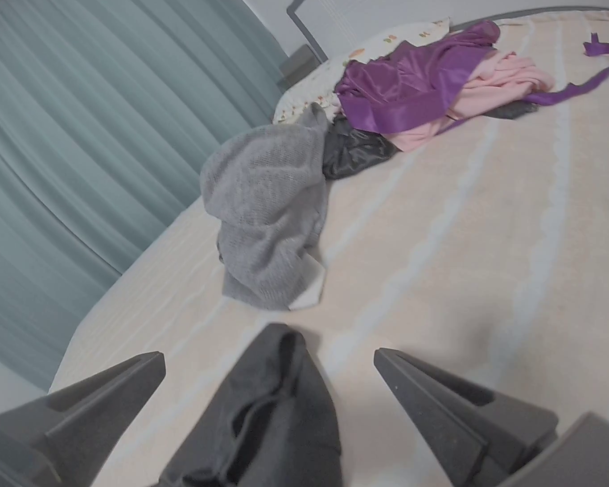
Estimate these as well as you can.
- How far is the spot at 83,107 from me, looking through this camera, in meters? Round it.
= 0.76
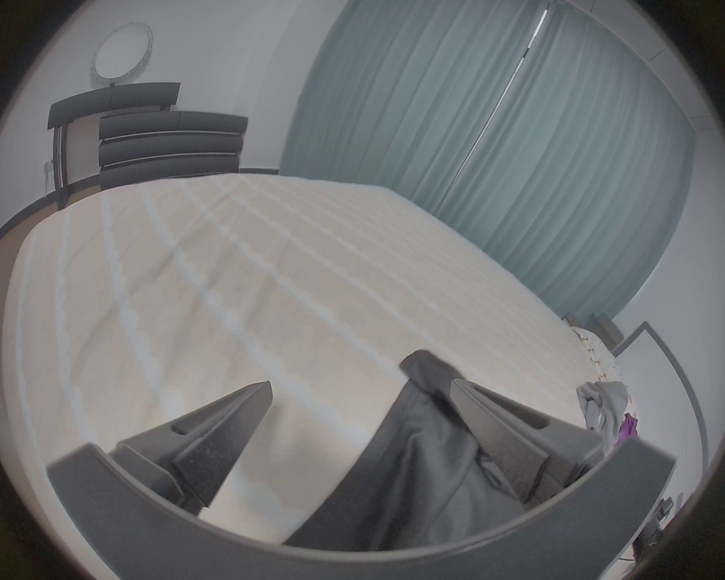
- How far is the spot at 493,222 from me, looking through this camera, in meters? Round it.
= 1.12
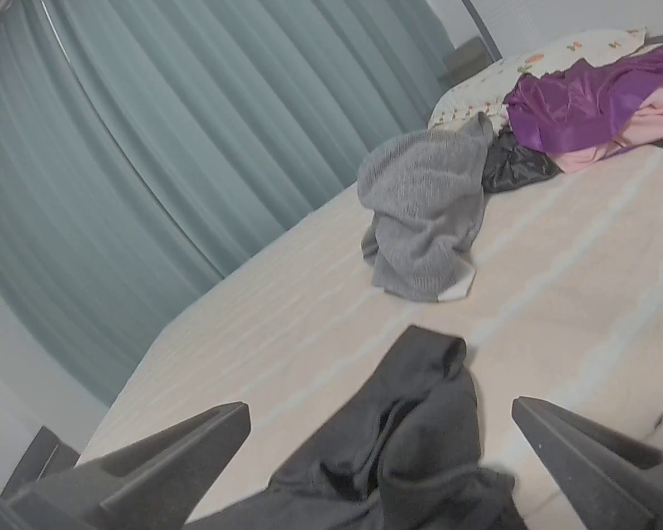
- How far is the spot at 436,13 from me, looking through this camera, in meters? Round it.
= 1.10
